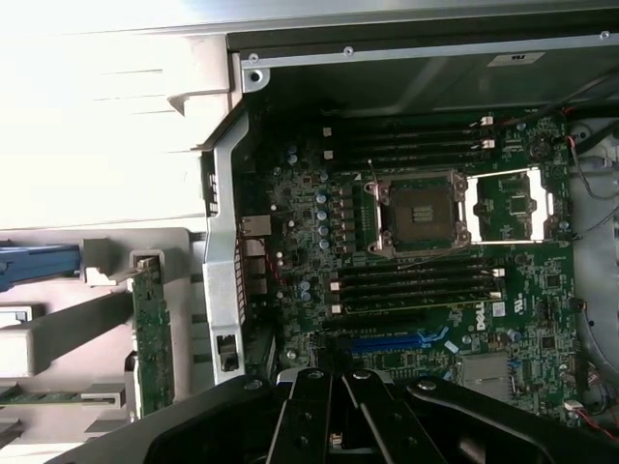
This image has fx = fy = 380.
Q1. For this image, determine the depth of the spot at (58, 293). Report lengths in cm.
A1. 36.4

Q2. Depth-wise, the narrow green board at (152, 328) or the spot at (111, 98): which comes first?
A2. narrow green board at (152, 328)

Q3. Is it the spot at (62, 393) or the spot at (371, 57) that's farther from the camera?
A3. spot at (62, 393)

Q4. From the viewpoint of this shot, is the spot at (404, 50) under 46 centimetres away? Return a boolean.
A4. true

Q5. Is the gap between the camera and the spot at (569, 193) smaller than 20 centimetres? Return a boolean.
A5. false

